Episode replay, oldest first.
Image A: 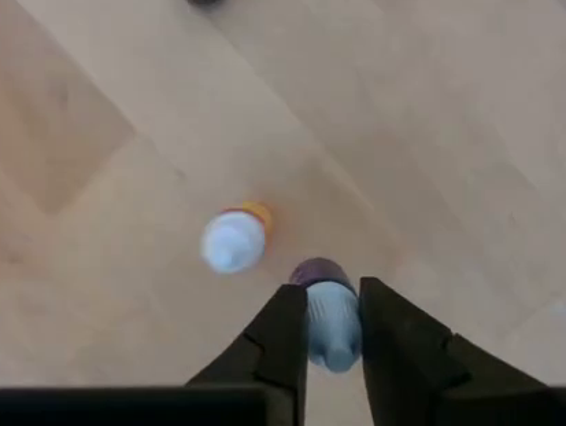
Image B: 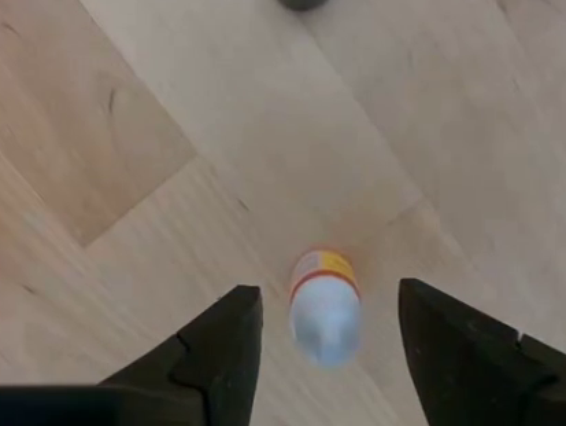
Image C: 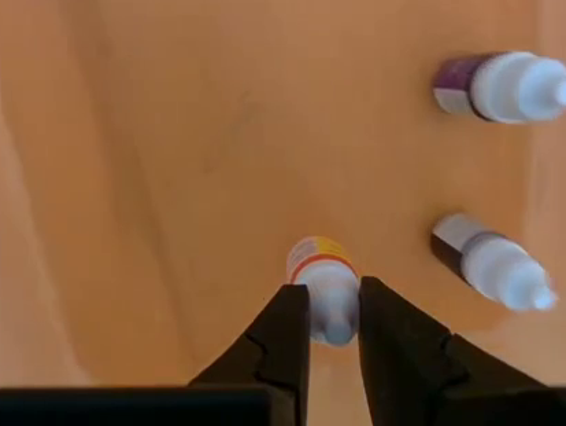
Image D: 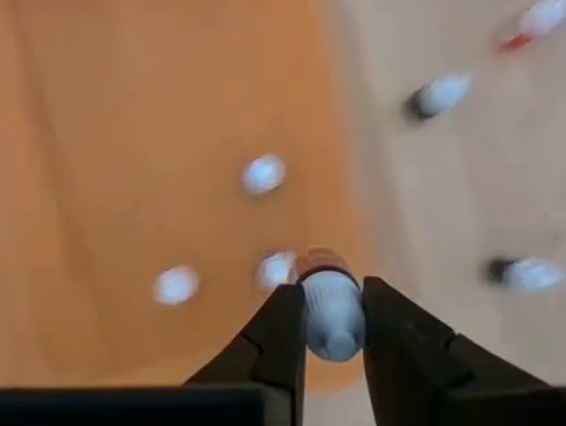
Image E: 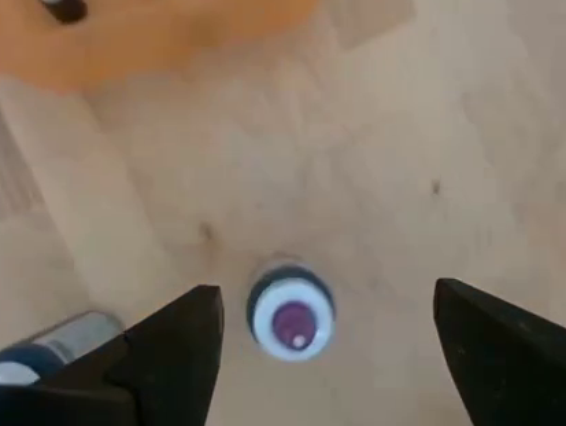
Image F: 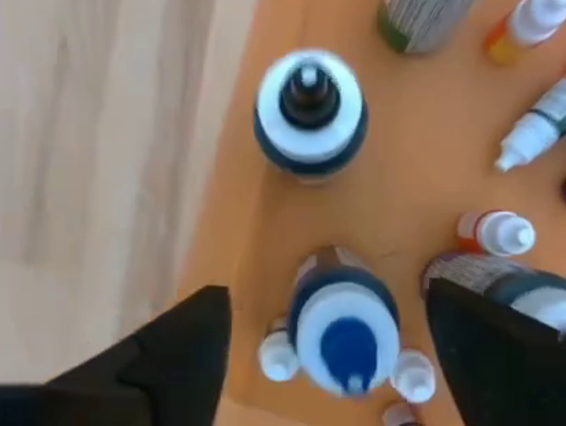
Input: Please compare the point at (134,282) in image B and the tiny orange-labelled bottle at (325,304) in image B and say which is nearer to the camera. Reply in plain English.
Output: The tiny orange-labelled bottle at (325,304) in image B is the nearer one.
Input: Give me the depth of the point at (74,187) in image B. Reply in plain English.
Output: Roughly 13.5 centimeters.
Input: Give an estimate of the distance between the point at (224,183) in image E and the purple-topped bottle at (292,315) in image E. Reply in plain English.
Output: That's roughly 11.7 centimeters.
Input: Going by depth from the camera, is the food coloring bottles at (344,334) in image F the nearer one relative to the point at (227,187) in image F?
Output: yep
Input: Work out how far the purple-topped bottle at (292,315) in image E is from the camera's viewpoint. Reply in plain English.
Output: 14.5 centimeters, roughly.
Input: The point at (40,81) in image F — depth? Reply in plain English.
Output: Roughly 21.3 centimeters.
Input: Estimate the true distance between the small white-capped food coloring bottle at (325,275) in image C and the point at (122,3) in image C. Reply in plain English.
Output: The distance is about 8.9 centimeters.
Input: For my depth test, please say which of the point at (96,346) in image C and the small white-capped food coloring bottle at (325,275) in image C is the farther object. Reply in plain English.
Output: The farther one is the point at (96,346) in image C.
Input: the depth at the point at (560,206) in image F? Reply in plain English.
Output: Maybe 19.6 centimeters.
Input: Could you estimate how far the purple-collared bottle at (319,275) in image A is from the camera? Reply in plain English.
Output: Roughly 11.5 centimeters from the viewpoint.
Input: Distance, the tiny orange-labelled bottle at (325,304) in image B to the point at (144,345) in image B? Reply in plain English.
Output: 7.2 centimeters or so.
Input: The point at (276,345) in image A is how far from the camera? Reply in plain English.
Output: Roughly 6.9 centimeters.
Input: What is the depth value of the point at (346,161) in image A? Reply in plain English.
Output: It's roughly 15.9 centimeters from the lens.
